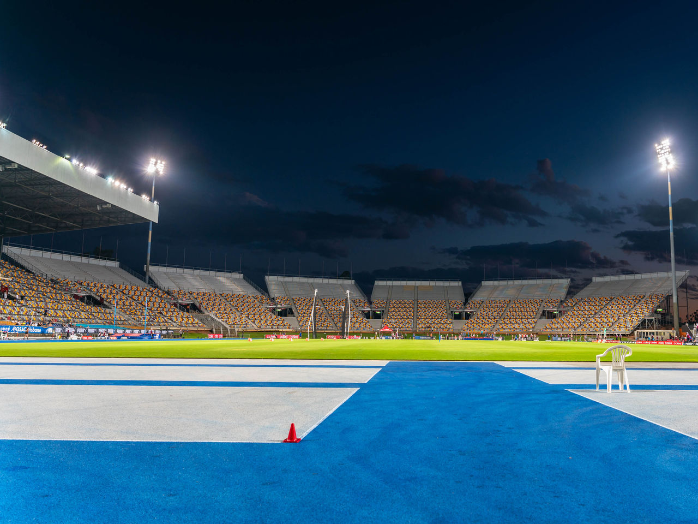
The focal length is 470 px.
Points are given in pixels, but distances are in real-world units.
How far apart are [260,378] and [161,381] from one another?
2728mm

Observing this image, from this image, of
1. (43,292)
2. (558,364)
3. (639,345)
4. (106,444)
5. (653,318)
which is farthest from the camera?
(653,318)

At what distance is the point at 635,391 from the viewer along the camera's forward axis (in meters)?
11.2

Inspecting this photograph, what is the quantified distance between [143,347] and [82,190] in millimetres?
23568

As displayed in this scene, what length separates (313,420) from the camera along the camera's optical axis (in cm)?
759

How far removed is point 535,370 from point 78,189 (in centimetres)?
4689

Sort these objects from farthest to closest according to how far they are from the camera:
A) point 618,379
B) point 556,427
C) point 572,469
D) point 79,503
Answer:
point 618,379, point 556,427, point 572,469, point 79,503

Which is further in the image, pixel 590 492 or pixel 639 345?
pixel 639 345

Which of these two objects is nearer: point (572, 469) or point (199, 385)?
point (572, 469)

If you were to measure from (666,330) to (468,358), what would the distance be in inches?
2594

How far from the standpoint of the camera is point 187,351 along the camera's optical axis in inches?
1144

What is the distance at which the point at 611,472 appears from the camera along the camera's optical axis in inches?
193

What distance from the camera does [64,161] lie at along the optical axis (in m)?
45.3

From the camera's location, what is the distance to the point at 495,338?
77250 mm

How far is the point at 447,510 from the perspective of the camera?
3871mm

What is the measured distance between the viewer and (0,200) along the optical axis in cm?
5144

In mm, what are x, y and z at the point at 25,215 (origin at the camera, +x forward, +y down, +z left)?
(59062, -5820, 40402)

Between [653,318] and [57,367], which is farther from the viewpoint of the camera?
[653,318]

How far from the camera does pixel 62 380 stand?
42.3 ft

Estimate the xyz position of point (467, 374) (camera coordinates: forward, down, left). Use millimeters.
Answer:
(15469, 3682, -3878)

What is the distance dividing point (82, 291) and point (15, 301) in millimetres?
13128

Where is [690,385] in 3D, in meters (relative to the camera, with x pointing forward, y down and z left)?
(12.73, 3.32, -9.18)

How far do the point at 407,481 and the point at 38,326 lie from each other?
51.8 m
